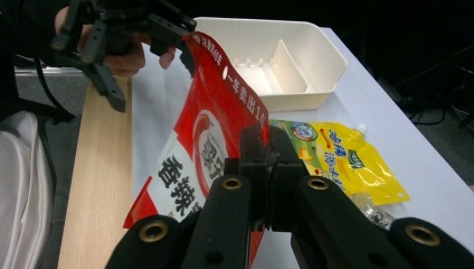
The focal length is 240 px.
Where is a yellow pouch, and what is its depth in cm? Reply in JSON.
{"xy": [341, 158], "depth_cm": 36.0}
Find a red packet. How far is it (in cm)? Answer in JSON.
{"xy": [224, 108], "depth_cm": 13.8}
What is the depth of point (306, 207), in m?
0.07
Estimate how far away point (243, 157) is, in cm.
8.1
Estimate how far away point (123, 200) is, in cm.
30.2
